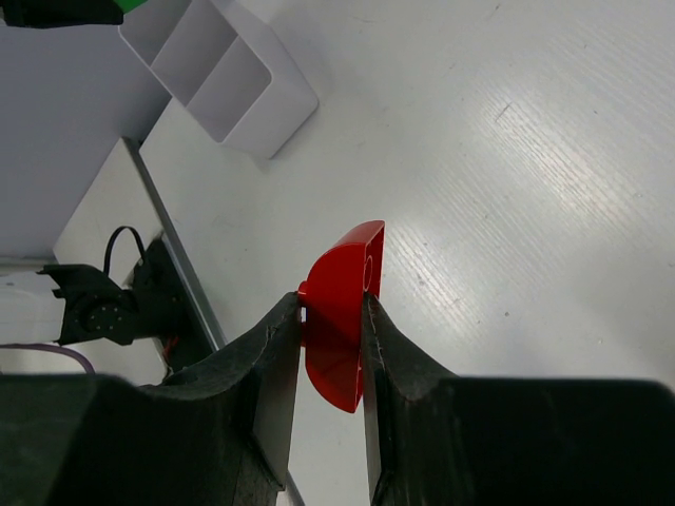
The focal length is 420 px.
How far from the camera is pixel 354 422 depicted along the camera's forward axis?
0.389 meters

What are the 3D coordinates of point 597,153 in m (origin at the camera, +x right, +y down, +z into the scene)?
(0.179, -0.070, 0.293)

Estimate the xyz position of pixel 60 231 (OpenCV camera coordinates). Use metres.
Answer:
(-0.506, -0.034, 0.725)

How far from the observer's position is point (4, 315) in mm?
370

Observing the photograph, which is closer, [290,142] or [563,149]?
[563,149]

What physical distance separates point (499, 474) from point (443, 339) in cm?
33.0

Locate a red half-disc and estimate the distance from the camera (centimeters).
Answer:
(343, 317), 13.6 centimeters

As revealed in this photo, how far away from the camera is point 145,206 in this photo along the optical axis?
0.593 metres

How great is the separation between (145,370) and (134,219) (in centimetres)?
21.9

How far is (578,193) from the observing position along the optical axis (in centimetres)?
29.8

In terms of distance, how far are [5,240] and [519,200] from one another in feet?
2.590

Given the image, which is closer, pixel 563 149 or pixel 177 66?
pixel 563 149

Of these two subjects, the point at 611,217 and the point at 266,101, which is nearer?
the point at 611,217

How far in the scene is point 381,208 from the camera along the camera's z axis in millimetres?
387

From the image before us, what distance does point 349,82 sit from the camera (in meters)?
0.415

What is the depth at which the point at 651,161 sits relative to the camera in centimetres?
27.5

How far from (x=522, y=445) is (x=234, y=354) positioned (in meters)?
0.070

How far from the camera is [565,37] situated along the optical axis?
0.308 metres
